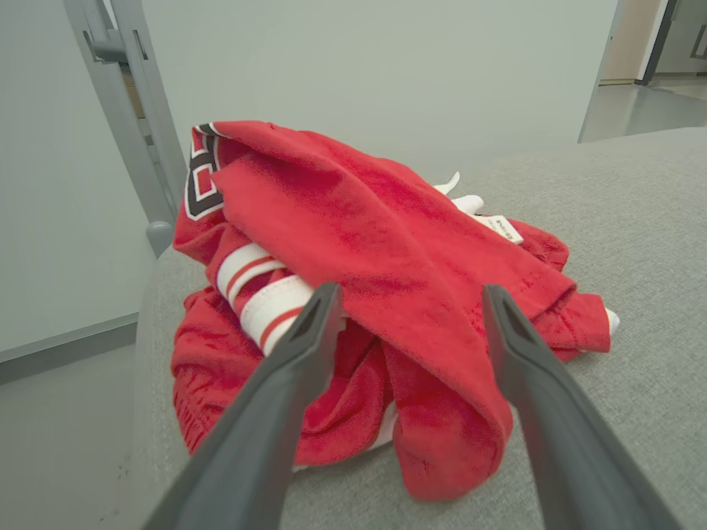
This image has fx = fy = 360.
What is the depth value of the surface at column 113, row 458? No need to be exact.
Depth: 21 in.

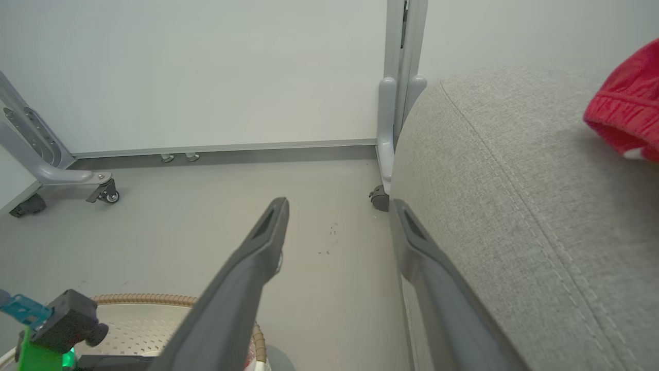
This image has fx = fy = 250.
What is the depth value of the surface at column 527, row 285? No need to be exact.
Depth: 5 in.

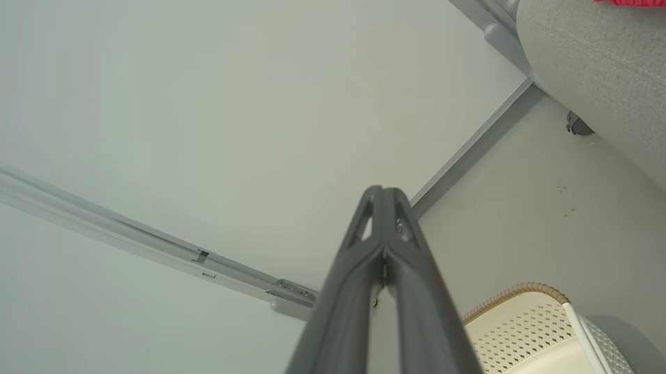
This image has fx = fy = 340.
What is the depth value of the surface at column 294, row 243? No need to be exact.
Depth: 42 in.

